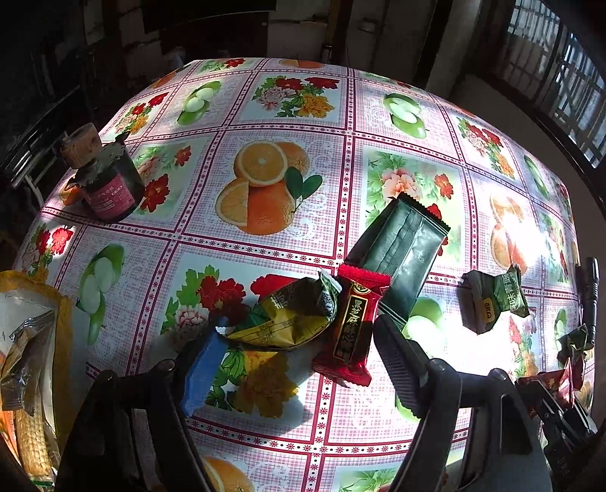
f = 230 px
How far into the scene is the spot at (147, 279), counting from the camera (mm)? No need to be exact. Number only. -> 142
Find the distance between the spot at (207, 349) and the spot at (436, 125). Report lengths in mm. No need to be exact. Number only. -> 298
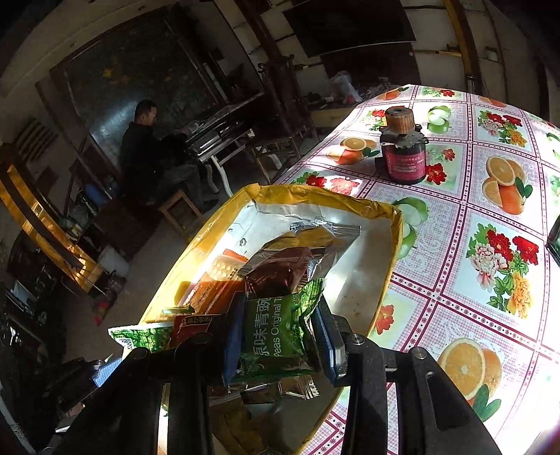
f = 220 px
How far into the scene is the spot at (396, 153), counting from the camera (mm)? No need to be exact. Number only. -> 204
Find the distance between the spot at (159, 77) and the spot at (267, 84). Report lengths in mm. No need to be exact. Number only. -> 2201
